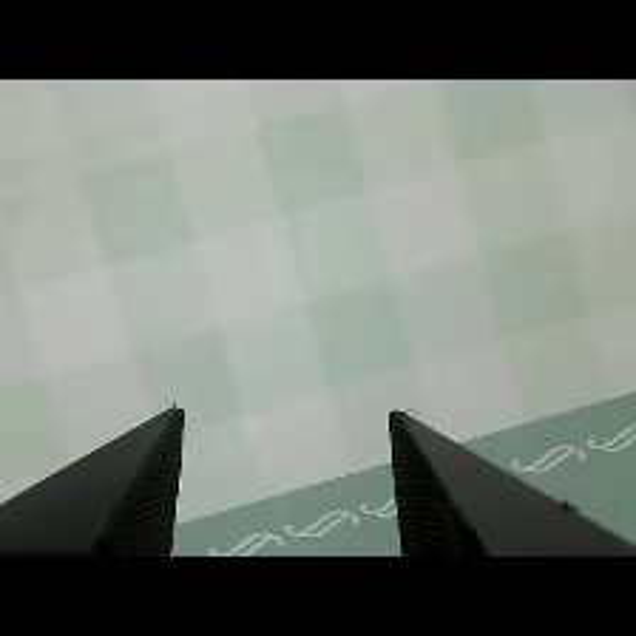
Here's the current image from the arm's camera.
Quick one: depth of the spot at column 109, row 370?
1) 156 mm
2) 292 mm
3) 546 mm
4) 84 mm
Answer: 2) 292 mm
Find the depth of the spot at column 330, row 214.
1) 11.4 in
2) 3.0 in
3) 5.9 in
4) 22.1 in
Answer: 1) 11.4 in
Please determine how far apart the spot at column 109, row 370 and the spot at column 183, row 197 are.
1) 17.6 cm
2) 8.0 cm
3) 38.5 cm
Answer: 2) 8.0 cm
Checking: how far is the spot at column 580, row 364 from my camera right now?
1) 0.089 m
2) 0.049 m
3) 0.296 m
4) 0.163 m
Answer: 3) 0.296 m
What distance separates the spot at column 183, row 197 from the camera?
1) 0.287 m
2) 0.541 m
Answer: 1) 0.287 m
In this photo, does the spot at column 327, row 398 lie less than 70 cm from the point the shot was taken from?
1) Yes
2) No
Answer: 1) Yes
